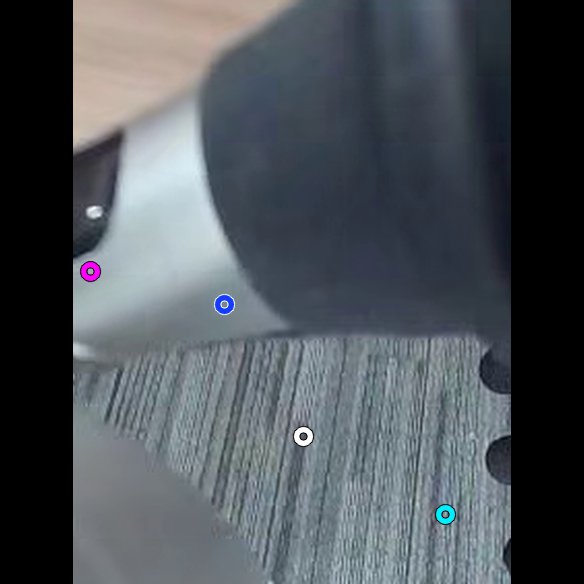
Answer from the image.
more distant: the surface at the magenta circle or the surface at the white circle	The surface at the white circle
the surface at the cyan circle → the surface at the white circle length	6.6 inches
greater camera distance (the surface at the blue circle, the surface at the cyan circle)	The surface at the cyan circle
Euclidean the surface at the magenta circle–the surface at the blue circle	0.7 inches
